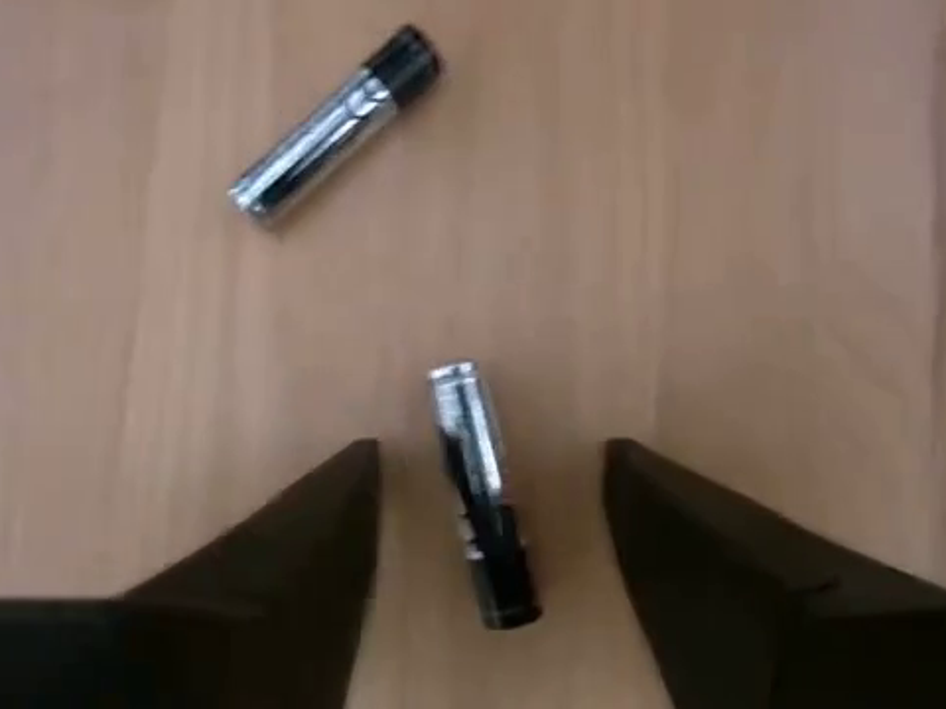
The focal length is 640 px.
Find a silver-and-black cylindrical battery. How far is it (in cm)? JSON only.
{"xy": [389, 81], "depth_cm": 10.6}
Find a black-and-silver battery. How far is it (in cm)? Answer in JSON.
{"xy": [468, 426], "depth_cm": 10.6}
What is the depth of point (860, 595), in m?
0.06
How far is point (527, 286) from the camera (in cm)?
11.0
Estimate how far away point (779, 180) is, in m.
0.11
